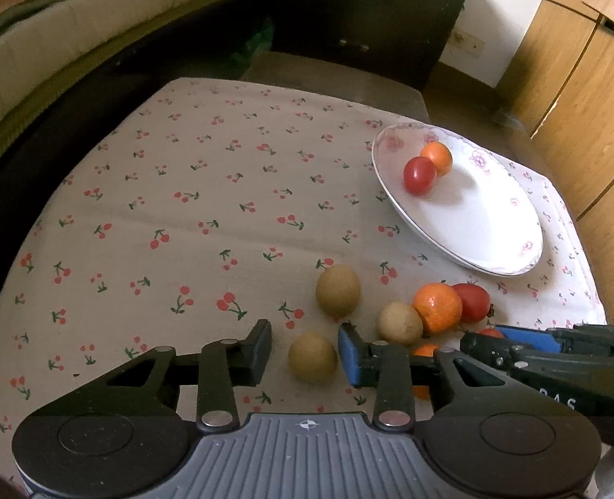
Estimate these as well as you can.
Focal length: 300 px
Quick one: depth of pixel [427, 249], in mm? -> 233 mm
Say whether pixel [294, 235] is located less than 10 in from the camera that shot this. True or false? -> true
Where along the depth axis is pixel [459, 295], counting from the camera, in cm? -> 18.8 cm
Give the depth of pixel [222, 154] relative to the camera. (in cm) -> 25.0 cm
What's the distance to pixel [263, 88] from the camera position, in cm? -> 33.1 cm
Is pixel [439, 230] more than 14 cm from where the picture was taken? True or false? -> true
